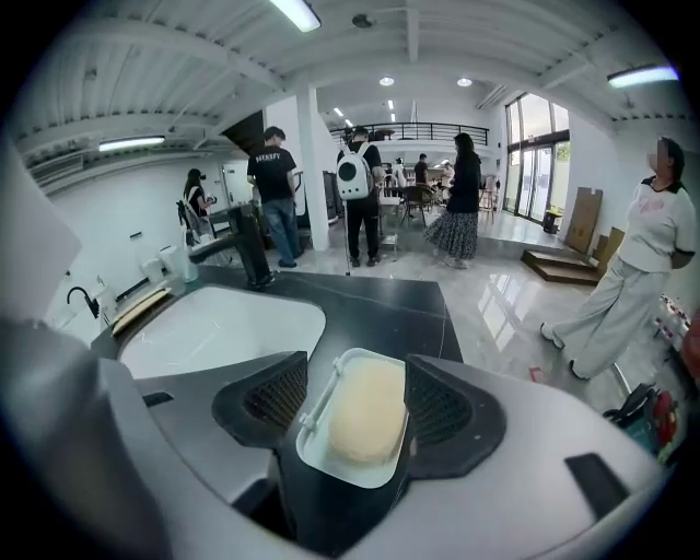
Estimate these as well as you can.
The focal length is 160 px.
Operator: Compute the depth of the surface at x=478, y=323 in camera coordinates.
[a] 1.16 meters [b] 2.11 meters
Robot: a
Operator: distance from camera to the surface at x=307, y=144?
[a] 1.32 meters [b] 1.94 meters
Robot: b
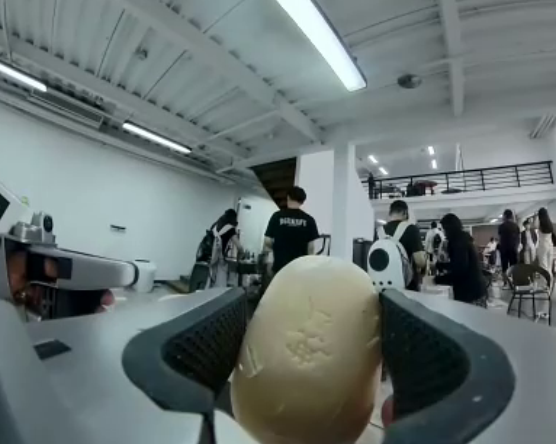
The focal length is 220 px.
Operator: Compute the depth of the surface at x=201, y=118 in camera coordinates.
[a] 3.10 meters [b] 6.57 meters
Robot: a
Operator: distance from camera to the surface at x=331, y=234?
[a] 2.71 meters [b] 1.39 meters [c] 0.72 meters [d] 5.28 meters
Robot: a
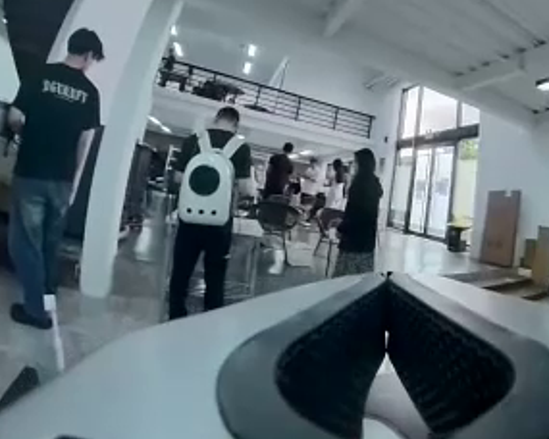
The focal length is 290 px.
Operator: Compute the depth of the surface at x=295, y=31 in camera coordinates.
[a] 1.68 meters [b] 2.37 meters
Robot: b
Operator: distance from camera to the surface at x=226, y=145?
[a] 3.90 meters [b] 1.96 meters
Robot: b
